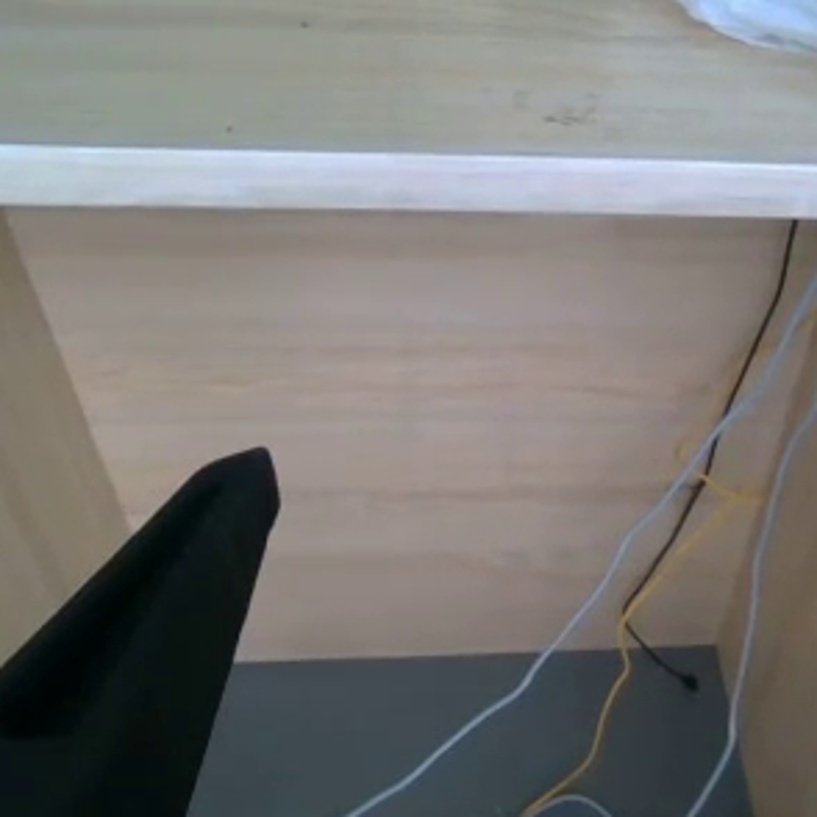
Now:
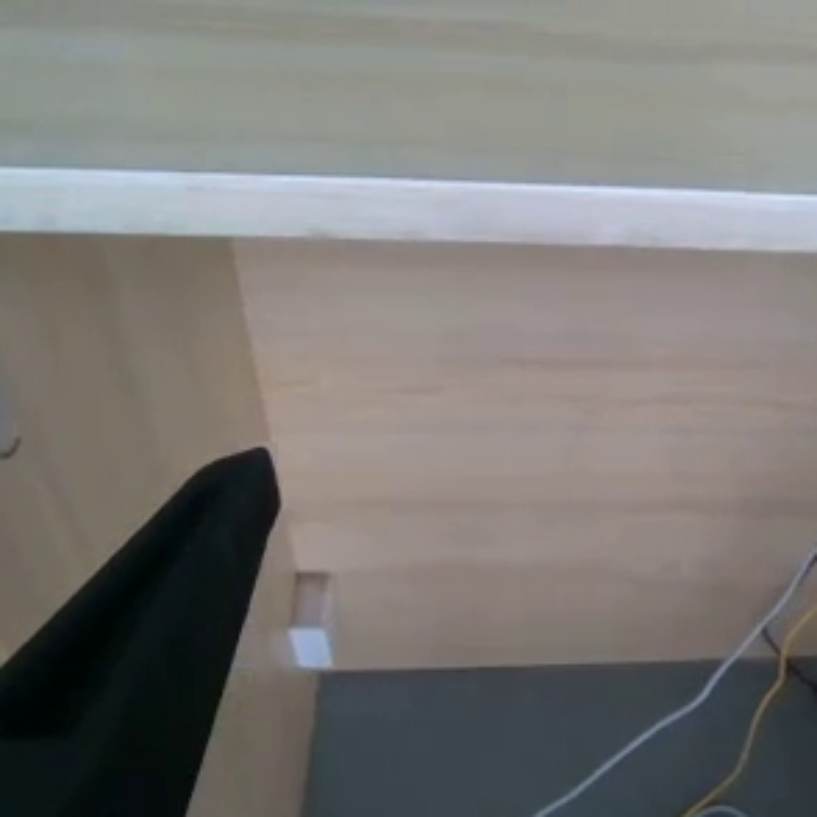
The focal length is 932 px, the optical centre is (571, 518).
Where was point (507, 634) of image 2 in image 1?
[365, 624]
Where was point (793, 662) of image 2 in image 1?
[656, 652]
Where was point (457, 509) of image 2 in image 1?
[288, 497]
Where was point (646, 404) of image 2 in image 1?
[458, 390]
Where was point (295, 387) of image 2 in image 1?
[100, 375]
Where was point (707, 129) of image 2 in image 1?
[40, 84]
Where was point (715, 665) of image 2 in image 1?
[581, 655]
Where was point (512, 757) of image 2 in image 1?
[367, 745]
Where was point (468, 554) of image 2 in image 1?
[308, 542]
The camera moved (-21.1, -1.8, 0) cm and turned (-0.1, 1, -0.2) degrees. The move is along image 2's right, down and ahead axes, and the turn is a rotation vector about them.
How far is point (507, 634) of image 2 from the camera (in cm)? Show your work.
In image 1: (365, 624)
Lens distortion: small
With the camera's turn undone = (365, 624) rotated by (0.1, -1, 0.2) degrees = (348, 622)
Disparity in x = 348 - 507 = -159 px
Pixels from centre = 348 - 571 = -223 px
Depth = (focal length · move right - pixels from centre · move ahead) / disparity = (932 · (-21.1) - (-223) · 0) / (-159) = (-19665.2 - 0) / (-159) = -19665.2 / (-159) = 123.7 cm
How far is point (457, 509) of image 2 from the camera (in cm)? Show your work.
In image 1: (288, 497)
Lens distortion: small
With the camera's turn undone = (288, 497) rotated by (0.1, -1, 0.2) degrees = (270, 494)
Disparity in x = 270 - 457 = -187 px
Pixels from centre = 270 - 571 = -301 px
Depth = (focal length · move right - pixels from centre · move ahead) / disparity = (932 · (-21.1) - (-301) · 0) / (-187) = (-19665.2 - 0) / (-187) = -19665.2 / (-187) = 105.2 cm
